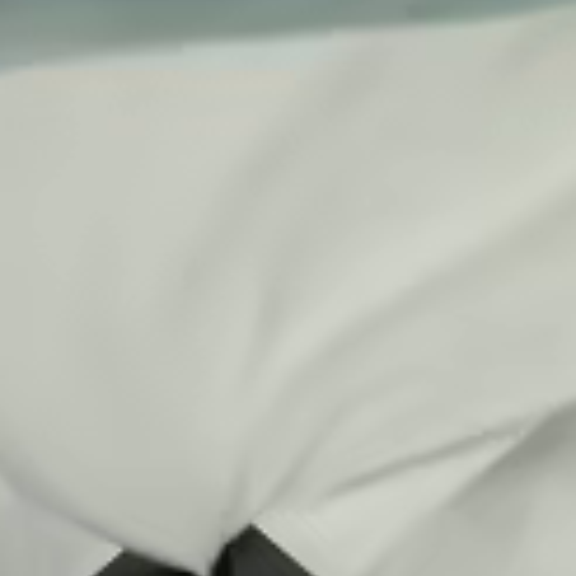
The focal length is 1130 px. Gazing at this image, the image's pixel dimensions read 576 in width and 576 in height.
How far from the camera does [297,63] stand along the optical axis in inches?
10.72

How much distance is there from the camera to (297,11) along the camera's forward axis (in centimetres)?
27.2

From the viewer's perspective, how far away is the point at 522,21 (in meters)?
0.30

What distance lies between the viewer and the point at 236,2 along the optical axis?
0.871 ft

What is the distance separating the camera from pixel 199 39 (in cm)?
26.4

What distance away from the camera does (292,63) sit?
272 millimetres

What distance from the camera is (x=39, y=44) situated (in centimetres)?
24.9

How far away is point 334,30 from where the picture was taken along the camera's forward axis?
10.91 inches

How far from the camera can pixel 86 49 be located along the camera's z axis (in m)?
0.25
